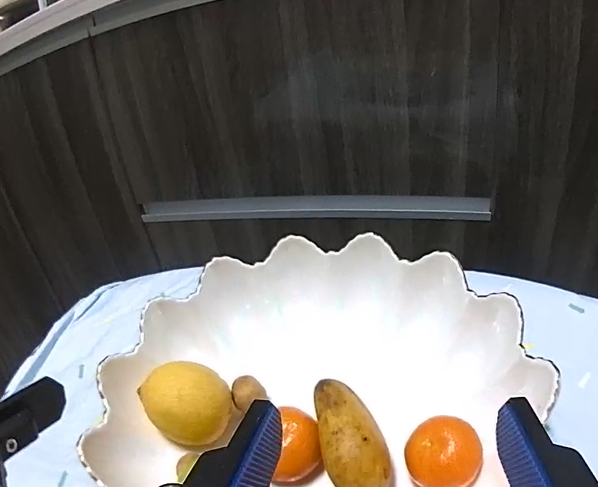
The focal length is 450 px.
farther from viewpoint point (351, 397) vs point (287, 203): point (287, 203)
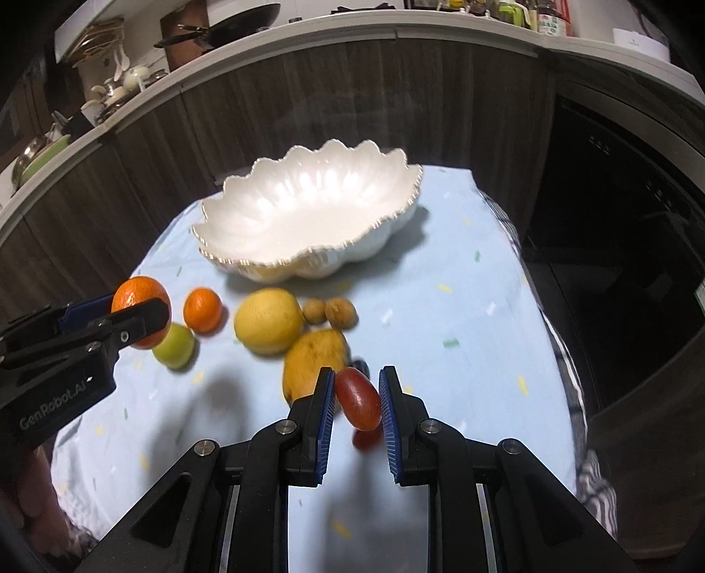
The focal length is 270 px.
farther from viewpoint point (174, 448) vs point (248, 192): point (248, 192)
